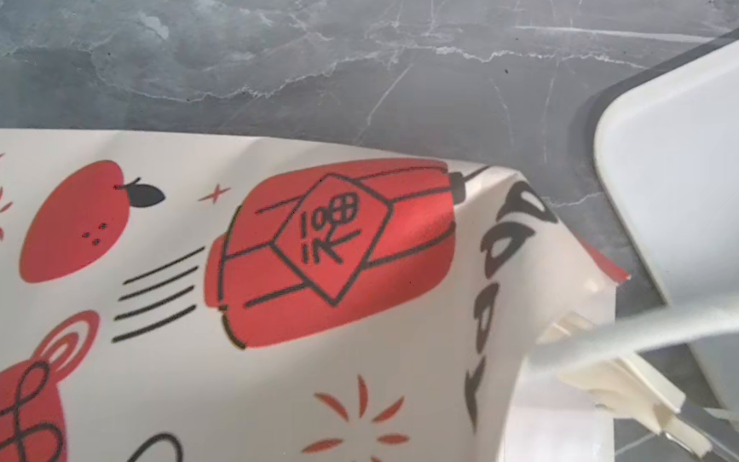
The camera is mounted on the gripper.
The distance between the lens and the paper bag seen at (89, 328) is 233 mm.
The z-distance from the camera to the spot at (181, 116) is 335 mm.
As far as I can tell, the spot at (557, 202) is 279 mm from the camera.
In this photo, of the spot at (695, 252) and the spot at (414, 89), the more distant one is the spot at (414, 89).
Seen from the camera, of the spot at (538, 61) and the spot at (128, 226) the further one is the spot at (538, 61).
Relative to the camera, the spot at (157, 110) sits at a depth of 338 mm.
